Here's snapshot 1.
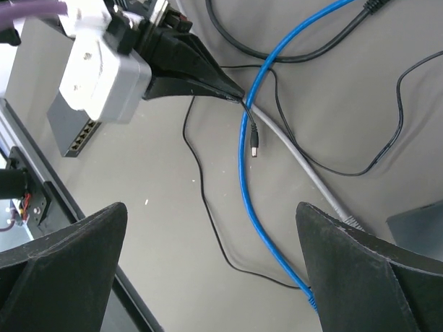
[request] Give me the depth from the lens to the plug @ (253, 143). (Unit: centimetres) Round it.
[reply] 29 centimetres
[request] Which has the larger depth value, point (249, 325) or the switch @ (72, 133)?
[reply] the switch @ (72, 133)
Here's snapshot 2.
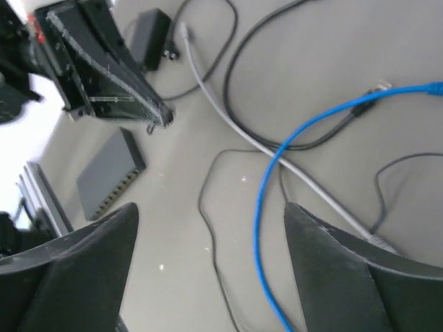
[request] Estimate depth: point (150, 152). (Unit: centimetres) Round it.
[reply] 49 centimetres
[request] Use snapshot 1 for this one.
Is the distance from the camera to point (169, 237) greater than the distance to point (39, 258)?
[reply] yes
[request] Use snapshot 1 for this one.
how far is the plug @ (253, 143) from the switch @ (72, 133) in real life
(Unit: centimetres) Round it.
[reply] 32 centimetres
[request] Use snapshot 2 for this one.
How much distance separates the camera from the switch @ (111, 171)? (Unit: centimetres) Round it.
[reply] 50 centimetres
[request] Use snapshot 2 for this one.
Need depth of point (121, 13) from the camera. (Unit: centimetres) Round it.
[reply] 67 centimetres
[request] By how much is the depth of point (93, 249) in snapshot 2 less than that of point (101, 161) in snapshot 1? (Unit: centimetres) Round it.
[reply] 36 centimetres
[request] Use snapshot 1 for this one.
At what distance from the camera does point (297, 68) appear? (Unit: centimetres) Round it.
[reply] 28 centimetres
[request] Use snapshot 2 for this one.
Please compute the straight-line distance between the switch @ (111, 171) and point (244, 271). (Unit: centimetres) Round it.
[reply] 30 centimetres
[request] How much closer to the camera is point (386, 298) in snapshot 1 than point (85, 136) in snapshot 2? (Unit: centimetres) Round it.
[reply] 56 centimetres
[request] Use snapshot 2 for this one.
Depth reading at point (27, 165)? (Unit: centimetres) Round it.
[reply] 79 centimetres
